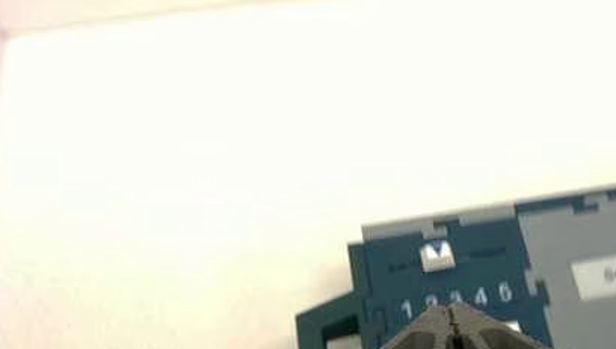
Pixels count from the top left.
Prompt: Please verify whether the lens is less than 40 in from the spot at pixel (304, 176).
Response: Yes

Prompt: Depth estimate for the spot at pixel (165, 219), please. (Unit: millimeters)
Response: 539

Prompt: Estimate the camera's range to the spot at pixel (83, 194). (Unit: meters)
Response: 0.562

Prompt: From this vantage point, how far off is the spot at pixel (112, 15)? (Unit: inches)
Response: 25.8

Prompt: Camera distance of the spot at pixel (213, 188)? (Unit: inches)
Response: 21.5

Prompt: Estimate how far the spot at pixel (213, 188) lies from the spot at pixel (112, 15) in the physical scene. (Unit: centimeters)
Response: 21.8

